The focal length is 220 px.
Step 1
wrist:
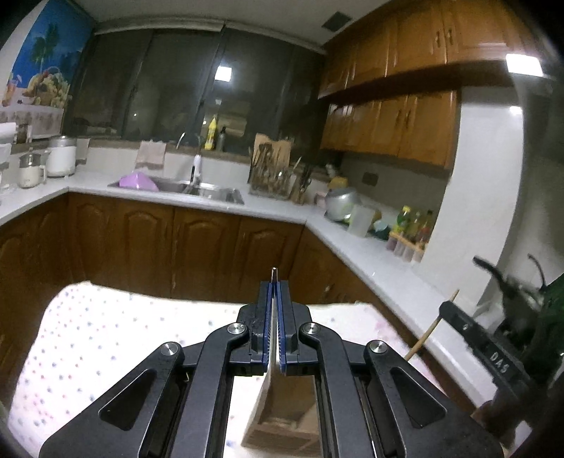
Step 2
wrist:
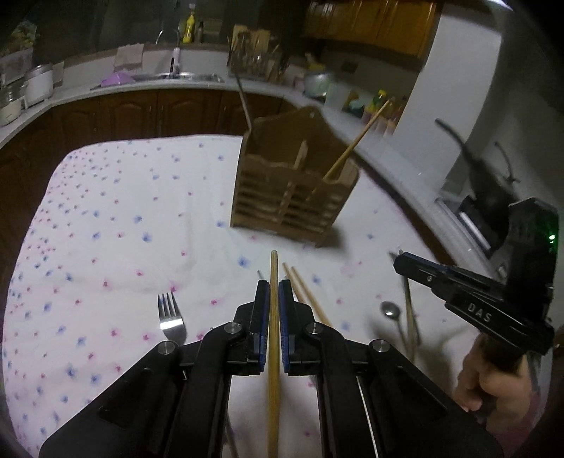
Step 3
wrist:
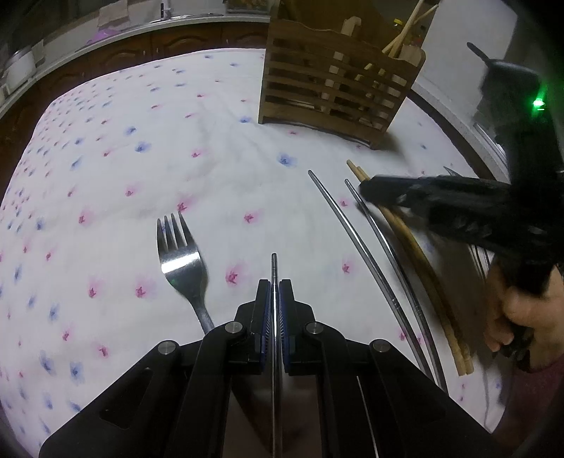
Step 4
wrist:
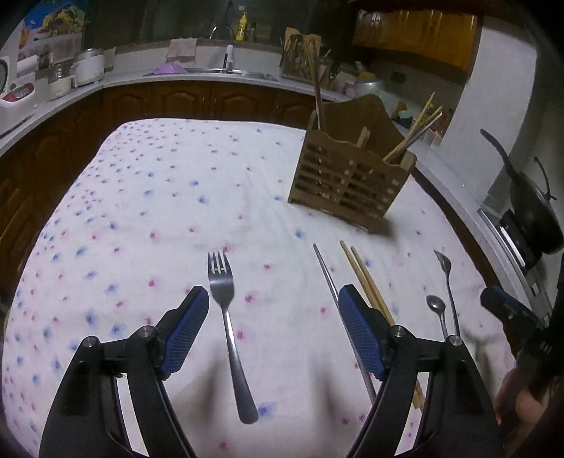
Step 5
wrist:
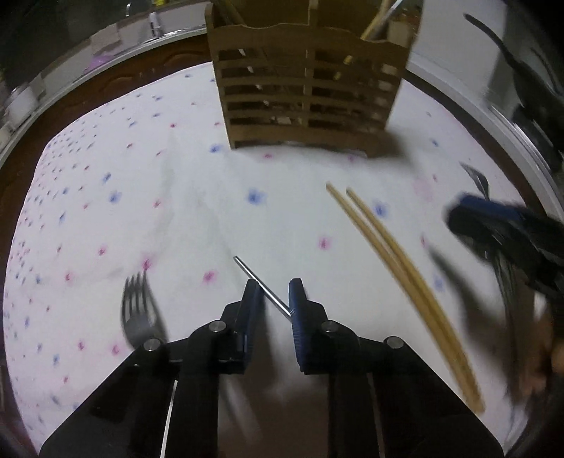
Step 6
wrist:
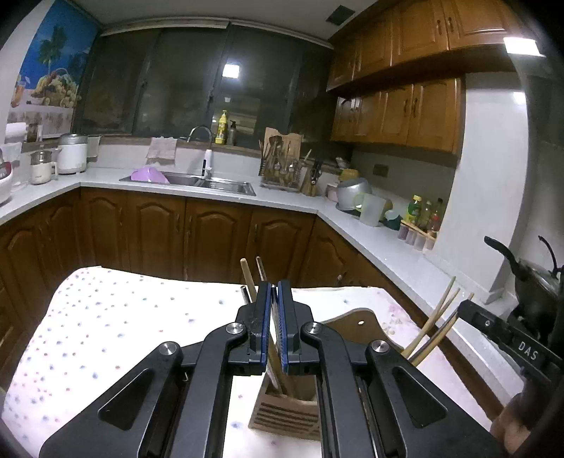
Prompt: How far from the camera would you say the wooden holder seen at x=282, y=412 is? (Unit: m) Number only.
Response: 0.15

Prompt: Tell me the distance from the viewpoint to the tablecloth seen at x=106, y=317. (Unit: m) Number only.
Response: 0.28

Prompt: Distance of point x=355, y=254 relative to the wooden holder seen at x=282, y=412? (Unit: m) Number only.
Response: 0.73

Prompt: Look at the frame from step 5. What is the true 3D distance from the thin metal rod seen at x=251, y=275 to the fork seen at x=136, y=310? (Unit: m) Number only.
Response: 0.08

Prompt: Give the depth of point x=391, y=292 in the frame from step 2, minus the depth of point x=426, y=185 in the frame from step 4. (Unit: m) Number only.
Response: -0.22

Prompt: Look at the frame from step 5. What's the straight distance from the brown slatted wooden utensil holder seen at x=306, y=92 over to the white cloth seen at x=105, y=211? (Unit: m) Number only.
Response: 0.20

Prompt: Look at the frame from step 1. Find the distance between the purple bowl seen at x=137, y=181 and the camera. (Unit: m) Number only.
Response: 1.09

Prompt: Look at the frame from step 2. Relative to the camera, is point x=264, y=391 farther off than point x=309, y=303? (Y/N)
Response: N

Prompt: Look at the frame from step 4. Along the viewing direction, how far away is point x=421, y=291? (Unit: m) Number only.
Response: 0.25

